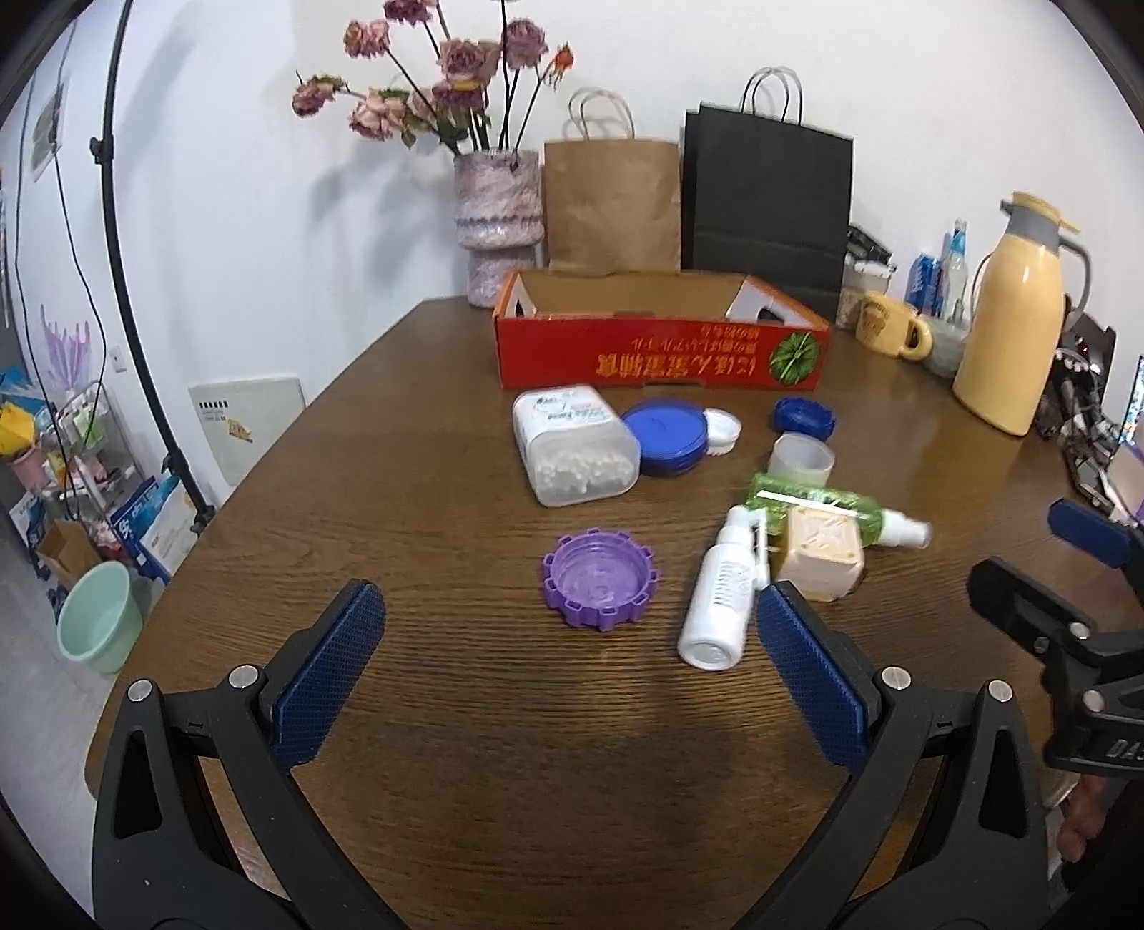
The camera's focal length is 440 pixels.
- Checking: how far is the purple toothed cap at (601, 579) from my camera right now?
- Approx. 20.2 centimeters.
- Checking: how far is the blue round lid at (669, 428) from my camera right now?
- Approx. 29.4 centimeters.
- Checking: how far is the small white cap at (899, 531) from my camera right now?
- Approx. 20.9 centimeters.
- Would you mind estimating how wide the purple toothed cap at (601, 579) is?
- Approx. 5.3 centimeters.
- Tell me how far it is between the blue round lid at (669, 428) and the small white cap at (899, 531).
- Approx. 17.0 centimeters.
